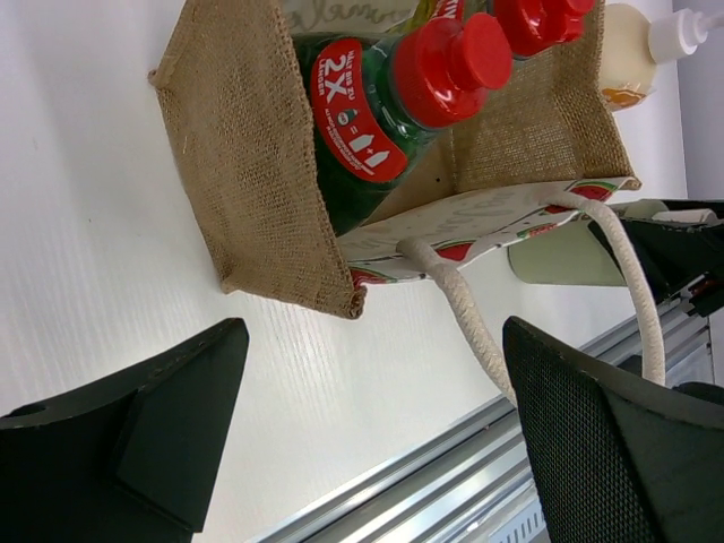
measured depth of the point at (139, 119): 254 mm.
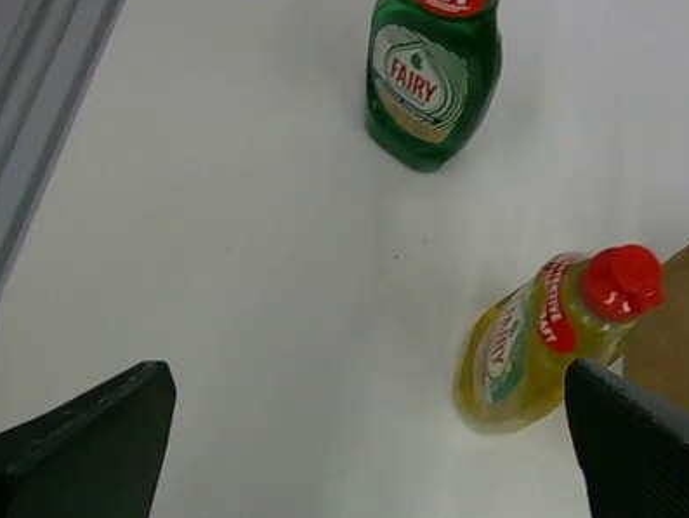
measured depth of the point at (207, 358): 445 mm.
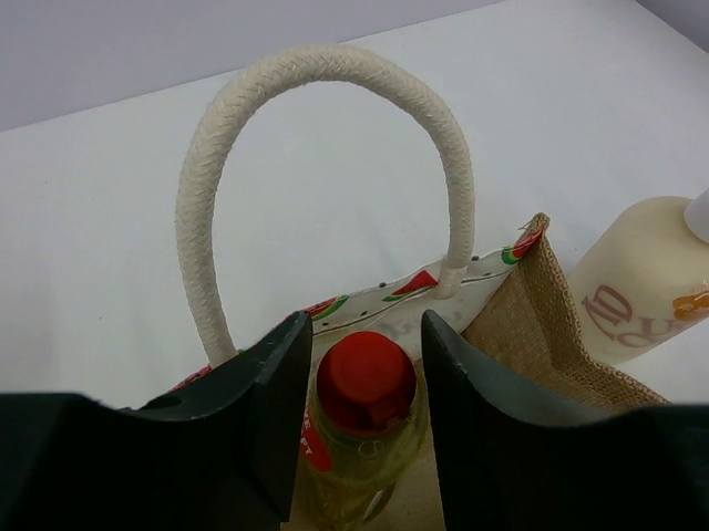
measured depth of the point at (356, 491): 158 mm.
